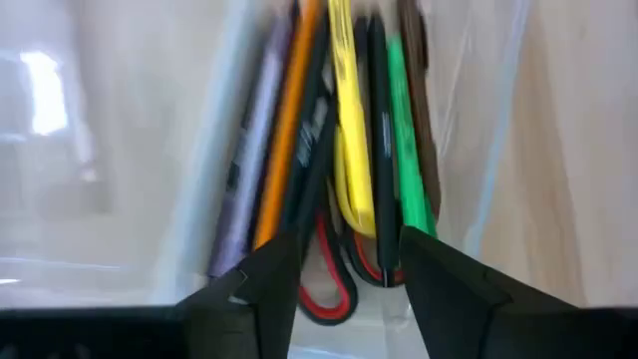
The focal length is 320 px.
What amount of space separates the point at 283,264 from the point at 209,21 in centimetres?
14.1

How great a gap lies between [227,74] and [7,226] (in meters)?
0.125

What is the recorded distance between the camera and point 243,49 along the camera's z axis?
16.4 centimetres

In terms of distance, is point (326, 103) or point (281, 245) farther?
point (326, 103)

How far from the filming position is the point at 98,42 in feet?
0.508

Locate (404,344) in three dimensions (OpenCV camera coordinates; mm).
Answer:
(45, 88, 175)

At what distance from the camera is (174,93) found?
16.0cm

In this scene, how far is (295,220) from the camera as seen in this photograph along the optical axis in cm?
15.3

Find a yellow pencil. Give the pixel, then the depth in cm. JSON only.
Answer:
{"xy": [348, 119], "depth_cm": 15.1}

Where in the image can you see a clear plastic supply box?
[498,150]

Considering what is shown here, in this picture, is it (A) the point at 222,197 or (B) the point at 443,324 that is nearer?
(B) the point at 443,324

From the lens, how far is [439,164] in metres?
0.179

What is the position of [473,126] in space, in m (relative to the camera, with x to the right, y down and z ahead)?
(0.086, -0.032, 0.182)

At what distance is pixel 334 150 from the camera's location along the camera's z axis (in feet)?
0.509

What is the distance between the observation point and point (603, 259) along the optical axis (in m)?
0.194

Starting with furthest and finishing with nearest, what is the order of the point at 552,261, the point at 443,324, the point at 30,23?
the point at 552,261 → the point at 30,23 → the point at 443,324

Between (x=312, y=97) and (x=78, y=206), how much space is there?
0.407 feet

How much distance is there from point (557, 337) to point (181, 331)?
48 millimetres

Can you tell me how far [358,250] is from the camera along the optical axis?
158mm
